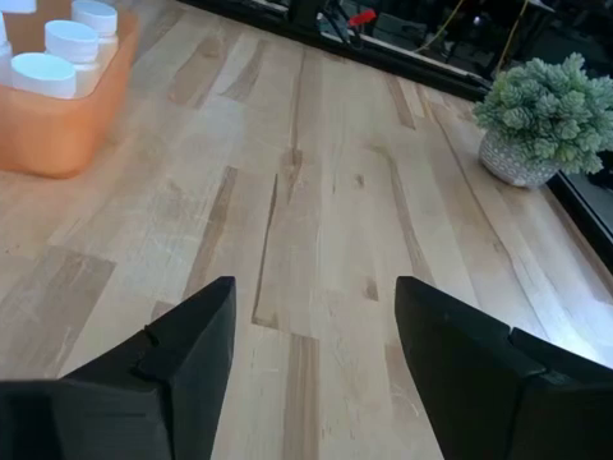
3D distance between pixel (x=106, y=267) and pixel (x=144, y=219) (m): 0.05
less depth (the basket at (x=7, y=110) vs pixel (x=432, y=249)): basket at (x=7, y=110)
distance from camera to pixel (x=144, y=219) (m): 0.29
closest to lens, pixel (x=382, y=189) or pixel (x=106, y=267): pixel (x=106, y=267)
pixel (x=313, y=145) distance from viewpoint (m): 0.45
further back: pixel (x=192, y=90) or pixel (x=124, y=63): pixel (x=192, y=90)
